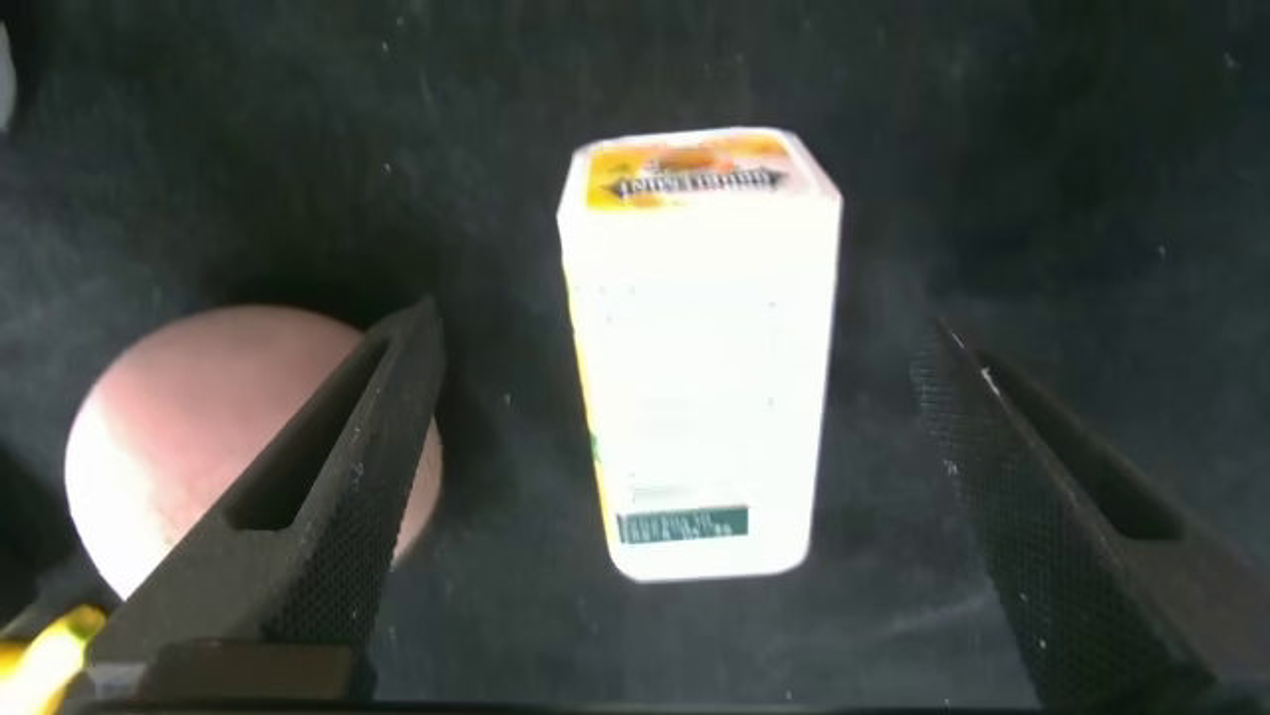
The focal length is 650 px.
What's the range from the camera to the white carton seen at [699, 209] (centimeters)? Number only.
8.8
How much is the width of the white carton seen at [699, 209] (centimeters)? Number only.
3.8
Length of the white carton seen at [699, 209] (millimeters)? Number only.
84
